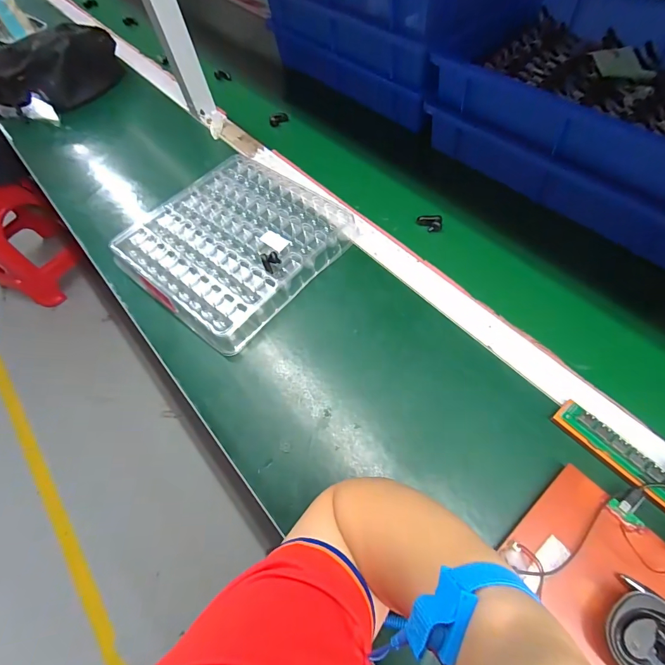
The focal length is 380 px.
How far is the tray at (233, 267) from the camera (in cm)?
54.6
